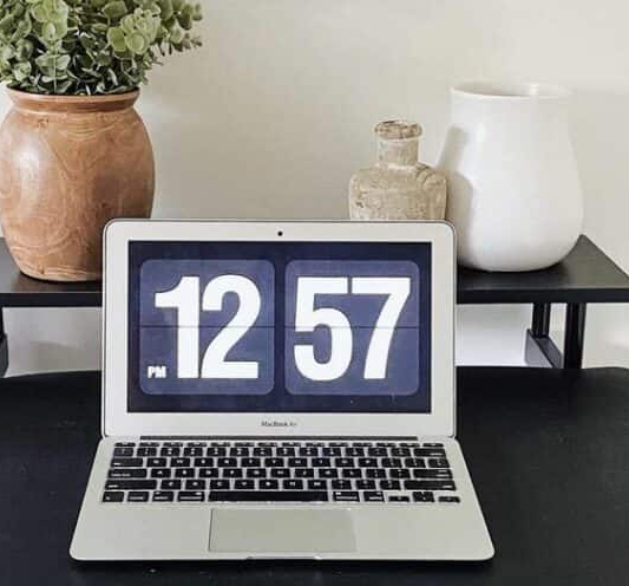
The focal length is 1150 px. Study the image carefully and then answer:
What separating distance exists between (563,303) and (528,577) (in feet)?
1.23

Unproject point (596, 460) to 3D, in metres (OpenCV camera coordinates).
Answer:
(0.27, 0.16, 1.09)

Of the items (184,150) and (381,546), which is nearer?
(381,546)

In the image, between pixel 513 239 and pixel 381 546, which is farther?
pixel 513 239

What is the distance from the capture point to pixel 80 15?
108 cm

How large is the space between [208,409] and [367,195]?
263mm

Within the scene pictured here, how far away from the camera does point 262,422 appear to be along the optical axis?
1.09m

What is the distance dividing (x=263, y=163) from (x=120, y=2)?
0.94 ft

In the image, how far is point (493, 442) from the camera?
112 cm

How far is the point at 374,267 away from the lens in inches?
43.1

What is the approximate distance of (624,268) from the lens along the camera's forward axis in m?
1.38

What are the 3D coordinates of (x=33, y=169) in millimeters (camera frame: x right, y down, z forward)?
(-270, -119, 1094)

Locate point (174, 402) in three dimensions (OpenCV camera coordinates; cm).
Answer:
(-13, 10, 109)

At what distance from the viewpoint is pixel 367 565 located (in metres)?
0.93

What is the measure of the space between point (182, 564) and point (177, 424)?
19 centimetres

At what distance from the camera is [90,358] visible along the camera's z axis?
1.37 m

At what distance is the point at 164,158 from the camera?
4.22ft

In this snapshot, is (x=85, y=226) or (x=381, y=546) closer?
(x=381, y=546)

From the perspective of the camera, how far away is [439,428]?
3.58ft

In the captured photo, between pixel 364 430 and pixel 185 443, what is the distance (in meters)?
0.17

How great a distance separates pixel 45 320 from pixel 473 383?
51 centimetres
